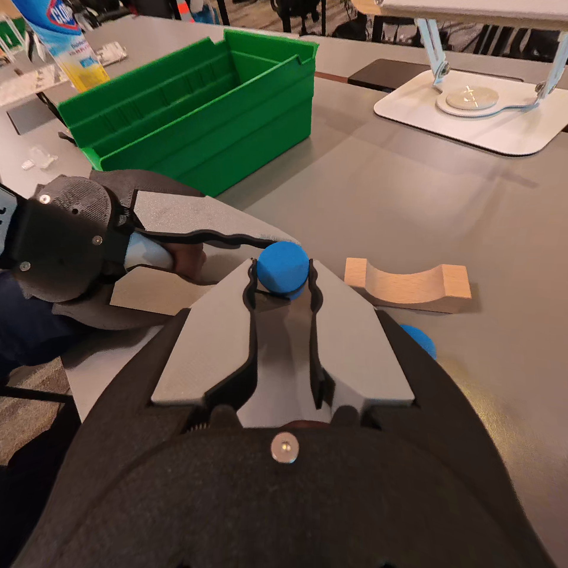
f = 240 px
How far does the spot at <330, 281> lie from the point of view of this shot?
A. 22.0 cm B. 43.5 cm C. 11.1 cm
C
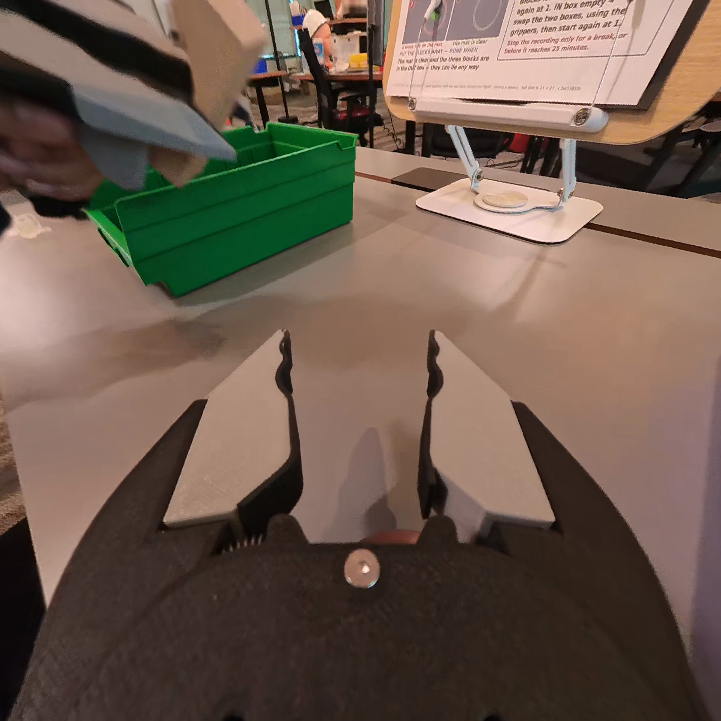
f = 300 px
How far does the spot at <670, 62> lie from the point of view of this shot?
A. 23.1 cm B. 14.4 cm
A
